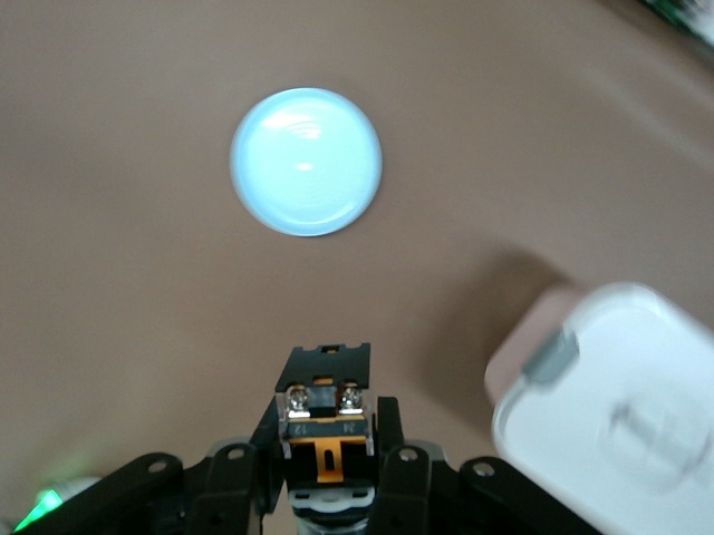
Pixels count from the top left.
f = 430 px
Operator: Depth order question: does the surface at (262, 420) come after the surface at (521, 202) going away from the camera?
[1] No
[2] Yes
Robot: 1
Operator: Check whether the distance from the camera to the surface at (620, 71) is below 100 cm.
[1] Yes
[2] No
Robot: 1
Operator: which is nearer, the surface at (578, 329) or the surface at (250, 343)
[1] the surface at (250, 343)
[2] the surface at (578, 329)
Robot: 2
Operator: What's the camera depth reading for the surface at (599, 212)?
[1] 90 cm
[2] 58 cm
Robot: 2
Operator: camera to the surface at (360, 173) distance pls
[1] 34 cm
[2] 20 cm
[3] 57 cm
Robot: 3
Operator: How far is the surface at (620, 71) to the surface at (521, 202)?
[1] 14 cm
[2] 20 cm
Robot: 2
Operator: If you stretched a string from the surface at (599, 212) straight to the surface at (360, 173), how long would it be?
[1] 33 cm
[2] 50 cm
Robot: 1
